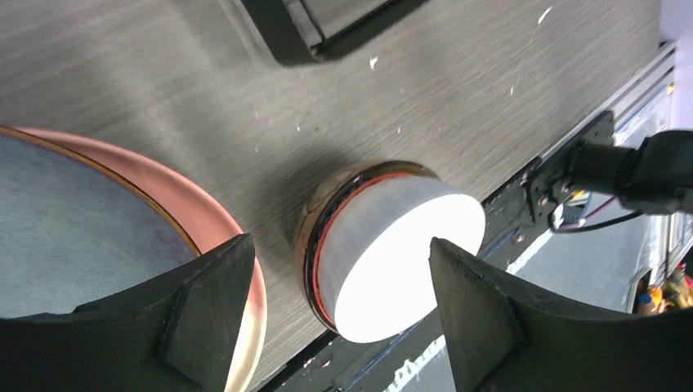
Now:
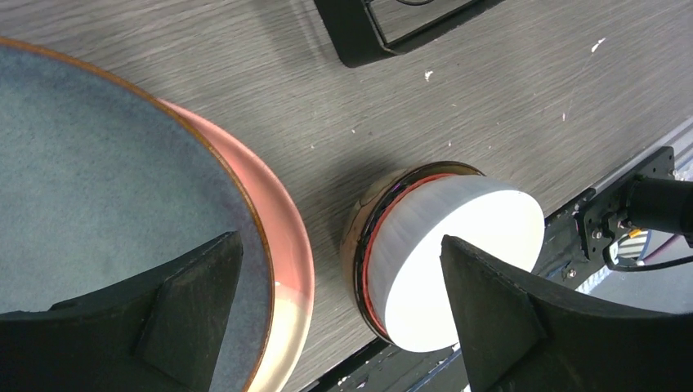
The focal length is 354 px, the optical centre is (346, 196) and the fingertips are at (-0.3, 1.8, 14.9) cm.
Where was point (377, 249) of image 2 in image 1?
[324, 258]
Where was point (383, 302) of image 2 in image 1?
[333, 301]
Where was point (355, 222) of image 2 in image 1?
[302, 229]
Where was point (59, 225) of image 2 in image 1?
out of view
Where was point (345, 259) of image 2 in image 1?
[296, 262]
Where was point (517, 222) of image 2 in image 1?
[460, 218]
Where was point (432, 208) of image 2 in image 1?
[372, 219]
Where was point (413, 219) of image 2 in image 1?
[356, 229]
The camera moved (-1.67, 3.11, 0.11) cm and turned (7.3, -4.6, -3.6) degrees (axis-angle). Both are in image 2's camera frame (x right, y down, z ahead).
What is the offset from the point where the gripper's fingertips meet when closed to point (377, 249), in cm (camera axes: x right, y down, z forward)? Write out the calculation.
Match in image 1: (324, 258)
Lens distortion: small
With the camera's turn undone = (324, 258) rotated by (-7.3, 4.6, 3.6) degrees = (347, 305)
Parallax in y = 305 - 249 = 56 px
Pixels from centre = 305 - 196 = 109 px
Depth = (focal length · move down - pixels from centre · move ahead) / parallax = (354 · 3.11 - 109 · 0.11) / 56 = (1100.94 - 11.99) / 56 = 1088.95 / 56 = 19.4 cm
Right of the camera = (x - centre x) · depth / focal length = (377 - 346) · 19.4 / 354 = 1.7 cm
Down from the camera = (y - centre y) · depth / focal length = (249 - 196) · 19.4 / 354 = 2.9 cm
From the fingertips = (right, down, depth) - fingertips = (1.7, 2.9, 19.4) - (-0.3, 1.8, 14.9) = (2.0, 1.1, 4.5) cm
Would the fingertips close on that exact spot? no
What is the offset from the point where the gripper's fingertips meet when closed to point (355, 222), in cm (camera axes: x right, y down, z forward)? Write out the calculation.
Match in image 1: (302, 229)
Lens distortion: small
With the camera's turn undone = (302, 229) rotated by (-7.3, 4.6, 3.6) degrees = (327, 273)
Parallax in y = 273 - 222 = 51 px
Pixels from centre = 273 - 196 = 77 px
Depth = (focal length · move down - pixels from centre · move ahead) / parallax = (354 · 3.11 - 77 · 0.11) / 51 = (1100.94 - 8.47) / 51 = 1092.47 / 51 = 21.4 cm
Right of the camera = (x - centre x) · depth / focal length = (355 - 346) · 21.4 / 354 = 0.5 cm
Down from the camera = (y - centre y) · depth / focal length = (222 - 196) · 21.4 / 354 = 1.6 cm
From the fingertips = (right, down, depth) - fingertips = (0.5, 1.6, 21.4) - (-0.3, 1.8, 14.9) = (0.8, -0.2, 6.5) cm
Would the fingertips close on that exact spot? no
